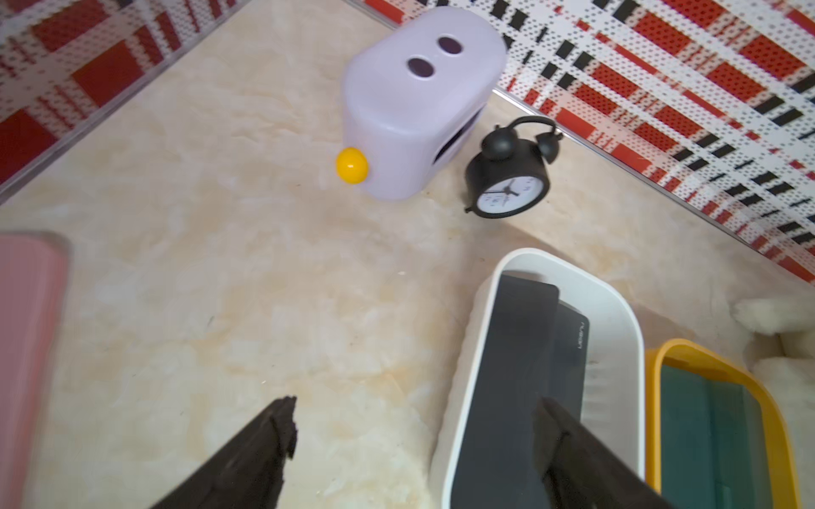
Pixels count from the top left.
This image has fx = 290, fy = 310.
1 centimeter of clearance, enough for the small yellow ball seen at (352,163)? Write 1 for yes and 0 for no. 0
